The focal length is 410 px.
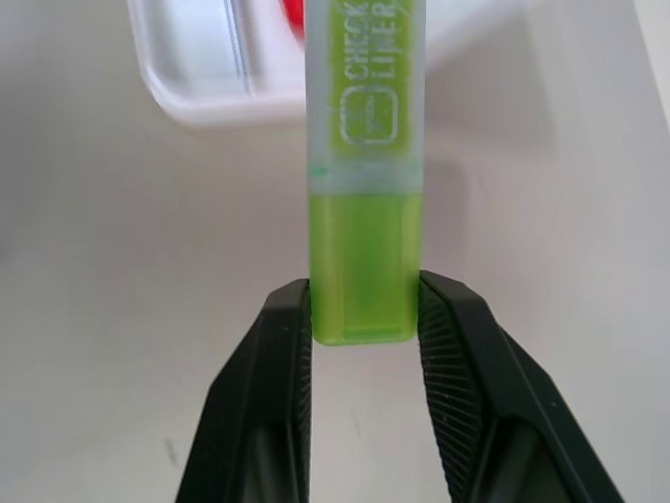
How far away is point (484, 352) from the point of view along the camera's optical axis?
0.065 meters

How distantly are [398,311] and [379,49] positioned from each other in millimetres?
56

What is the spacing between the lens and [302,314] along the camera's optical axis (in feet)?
0.251

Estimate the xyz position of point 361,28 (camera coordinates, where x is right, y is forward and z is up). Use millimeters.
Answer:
(7, 82, 45)

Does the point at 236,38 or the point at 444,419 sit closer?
the point at 444,419

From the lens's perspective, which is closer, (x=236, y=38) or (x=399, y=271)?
(x=399, y=271)

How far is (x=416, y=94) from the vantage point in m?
0.086

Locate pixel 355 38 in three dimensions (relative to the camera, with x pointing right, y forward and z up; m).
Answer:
(0.006, 0.083, 0.043)

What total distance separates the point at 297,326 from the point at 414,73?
57mm

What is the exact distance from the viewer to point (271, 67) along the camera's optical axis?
199 mm

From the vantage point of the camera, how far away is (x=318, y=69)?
0.084 m

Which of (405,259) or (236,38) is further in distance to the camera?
(236,38)

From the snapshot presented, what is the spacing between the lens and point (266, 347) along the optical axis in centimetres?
6.8

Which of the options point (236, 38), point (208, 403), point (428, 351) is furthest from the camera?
point (236, 38)

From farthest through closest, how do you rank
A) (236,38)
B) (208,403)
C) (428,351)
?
1. (236,38)
2. (428,351)
3. (208,403)

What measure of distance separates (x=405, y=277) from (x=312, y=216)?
2.5 cm

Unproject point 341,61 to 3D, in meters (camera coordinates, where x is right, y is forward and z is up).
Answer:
(0.003, 0.083, 0.038)

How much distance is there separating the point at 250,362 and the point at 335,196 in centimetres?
3.9

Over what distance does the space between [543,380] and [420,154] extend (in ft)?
0.165

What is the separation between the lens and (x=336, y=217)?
0.288 feet

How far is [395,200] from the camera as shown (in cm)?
8.8

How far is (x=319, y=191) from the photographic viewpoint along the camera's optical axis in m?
0.088
